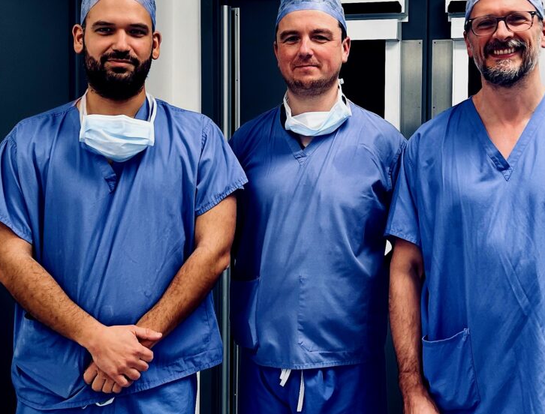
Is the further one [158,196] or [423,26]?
[423,26]

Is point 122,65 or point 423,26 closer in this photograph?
point 122,65

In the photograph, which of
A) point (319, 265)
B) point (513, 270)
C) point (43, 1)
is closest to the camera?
point (513, 270)

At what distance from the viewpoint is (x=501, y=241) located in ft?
3.94

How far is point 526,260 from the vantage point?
1190 millimetres

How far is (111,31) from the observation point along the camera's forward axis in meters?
1.36

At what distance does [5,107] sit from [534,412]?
144 cm

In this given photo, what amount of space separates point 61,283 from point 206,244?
0.28 m

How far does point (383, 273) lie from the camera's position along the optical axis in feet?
5.04

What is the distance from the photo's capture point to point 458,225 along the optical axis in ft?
4.10

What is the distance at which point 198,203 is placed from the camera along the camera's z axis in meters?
1.39

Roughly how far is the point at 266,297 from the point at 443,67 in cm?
115

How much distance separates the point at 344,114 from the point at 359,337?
0.49m

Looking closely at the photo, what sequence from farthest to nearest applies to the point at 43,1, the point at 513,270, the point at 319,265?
the point at 43,1 → the point at 319,265 → the point at 513,270

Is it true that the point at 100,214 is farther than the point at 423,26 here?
No

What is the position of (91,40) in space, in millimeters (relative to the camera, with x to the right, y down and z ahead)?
(-357, -330, 1368)

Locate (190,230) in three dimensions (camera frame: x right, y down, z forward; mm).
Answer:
(-165, 47, 1391)

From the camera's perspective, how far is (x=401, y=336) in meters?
1.33

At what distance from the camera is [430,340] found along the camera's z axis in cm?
129

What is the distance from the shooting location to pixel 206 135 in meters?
1.43

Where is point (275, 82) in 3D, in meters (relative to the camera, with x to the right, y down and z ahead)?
(0.01, -0.44, 2.40)

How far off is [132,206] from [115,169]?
0.28 feet

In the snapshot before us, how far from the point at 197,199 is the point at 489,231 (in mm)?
569
